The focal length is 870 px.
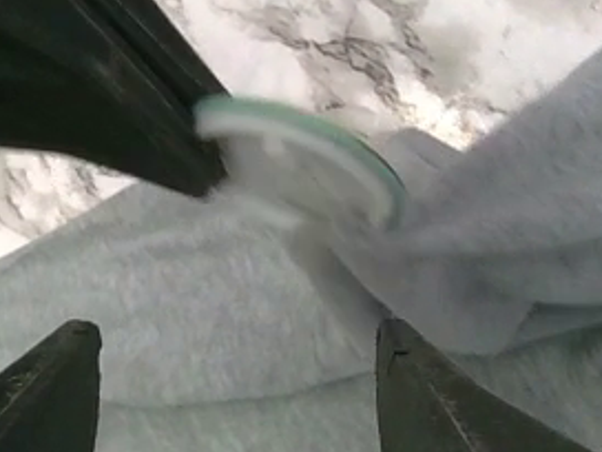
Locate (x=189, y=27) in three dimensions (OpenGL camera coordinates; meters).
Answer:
(-0.048, 0.085, -0.371)

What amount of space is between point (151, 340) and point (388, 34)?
0.146 metres

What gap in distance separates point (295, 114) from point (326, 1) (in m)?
0.202

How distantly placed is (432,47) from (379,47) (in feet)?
0.069

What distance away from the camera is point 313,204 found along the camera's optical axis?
0.544 feet

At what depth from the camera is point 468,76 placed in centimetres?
30.2

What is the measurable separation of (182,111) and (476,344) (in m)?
0.126

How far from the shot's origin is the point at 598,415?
0.828 feet

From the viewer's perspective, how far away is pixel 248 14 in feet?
1.169

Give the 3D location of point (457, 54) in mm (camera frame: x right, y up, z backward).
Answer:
(54, 60, -306)

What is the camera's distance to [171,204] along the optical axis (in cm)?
34.6

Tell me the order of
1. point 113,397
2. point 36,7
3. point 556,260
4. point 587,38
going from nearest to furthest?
point 36,7
point 556,260
point 587,38
point 113,397

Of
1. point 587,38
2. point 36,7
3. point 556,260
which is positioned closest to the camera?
point 36,7

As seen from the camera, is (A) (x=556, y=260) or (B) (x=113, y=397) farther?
(B) (x=113, y=397)

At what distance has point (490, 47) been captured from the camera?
0.987 feet

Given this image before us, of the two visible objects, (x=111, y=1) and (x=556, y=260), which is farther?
(x=556, y=260)

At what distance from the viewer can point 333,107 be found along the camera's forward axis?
0.326 m

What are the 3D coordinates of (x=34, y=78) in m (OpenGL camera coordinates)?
(-0.046, 0.025, -0.147)

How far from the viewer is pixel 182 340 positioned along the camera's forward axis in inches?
12.91

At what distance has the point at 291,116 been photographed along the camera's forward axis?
0.487ft

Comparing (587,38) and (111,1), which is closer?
(111,1)

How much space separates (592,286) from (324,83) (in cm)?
14.0

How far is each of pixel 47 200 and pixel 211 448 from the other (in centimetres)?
14.4
